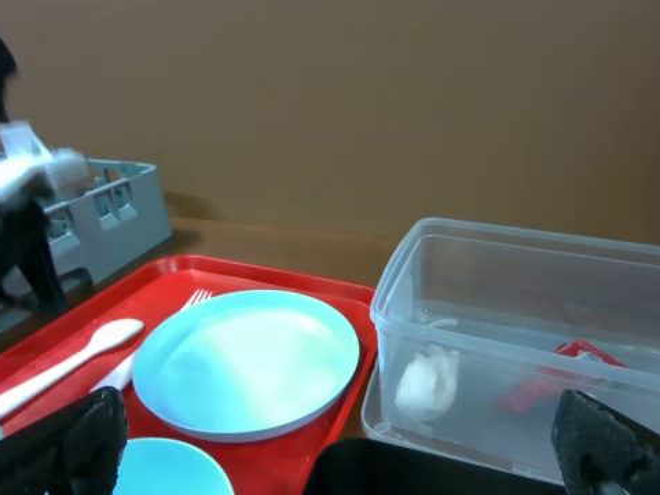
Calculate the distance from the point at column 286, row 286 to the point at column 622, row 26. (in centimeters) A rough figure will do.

It comes to 45 cm.

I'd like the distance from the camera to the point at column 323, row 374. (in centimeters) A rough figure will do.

The point at column 323, row 374 sits about 37 cm away.

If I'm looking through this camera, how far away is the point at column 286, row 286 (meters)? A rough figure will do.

Its depth is about 0.50 m.

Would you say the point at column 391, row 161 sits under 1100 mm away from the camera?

Yes.

